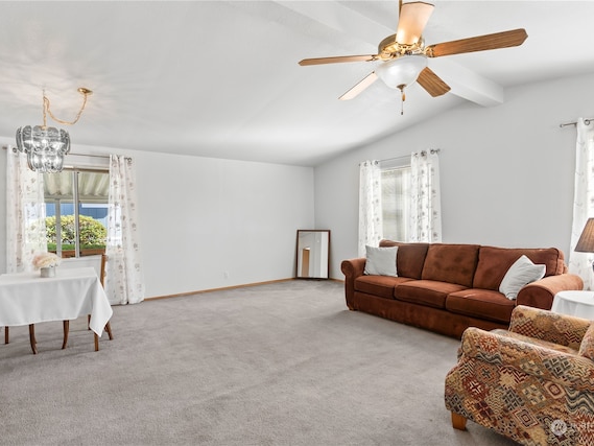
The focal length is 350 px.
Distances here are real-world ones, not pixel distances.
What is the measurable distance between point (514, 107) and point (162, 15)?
396cm

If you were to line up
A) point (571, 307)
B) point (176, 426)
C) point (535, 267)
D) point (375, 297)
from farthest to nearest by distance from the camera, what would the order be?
point (375, 297) > point (535, 267) > point (571, 307) > point (176, 426)

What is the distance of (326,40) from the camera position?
2826 mm

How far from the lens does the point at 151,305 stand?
5.04 m

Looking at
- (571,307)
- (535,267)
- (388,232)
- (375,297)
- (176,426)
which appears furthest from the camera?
(388,232)

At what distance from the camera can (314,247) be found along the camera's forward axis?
22.7ft

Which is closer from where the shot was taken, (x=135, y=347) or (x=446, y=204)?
(x=135, y=347)

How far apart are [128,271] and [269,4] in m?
4.21

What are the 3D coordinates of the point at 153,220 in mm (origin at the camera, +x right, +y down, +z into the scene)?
(-2229, -33, 5463)

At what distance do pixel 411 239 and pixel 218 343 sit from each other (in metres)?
3.24

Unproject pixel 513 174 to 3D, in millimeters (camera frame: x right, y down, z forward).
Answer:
(2621, -583, 4294)

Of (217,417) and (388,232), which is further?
(388,232)

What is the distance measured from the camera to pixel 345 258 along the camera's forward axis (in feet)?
21.7

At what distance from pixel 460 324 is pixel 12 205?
5.42 m

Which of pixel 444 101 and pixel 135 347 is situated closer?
pixel 135 347

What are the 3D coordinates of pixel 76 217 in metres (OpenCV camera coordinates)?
(-3.20, -0.08, 5.08)

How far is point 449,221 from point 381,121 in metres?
1.73

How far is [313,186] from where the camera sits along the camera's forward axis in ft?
24.2

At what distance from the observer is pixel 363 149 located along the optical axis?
6220 millimetres

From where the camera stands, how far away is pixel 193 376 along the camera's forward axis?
277cm

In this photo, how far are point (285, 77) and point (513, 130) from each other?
2825 mm

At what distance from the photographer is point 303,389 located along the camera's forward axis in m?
2.55

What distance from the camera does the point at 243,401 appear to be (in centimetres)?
238
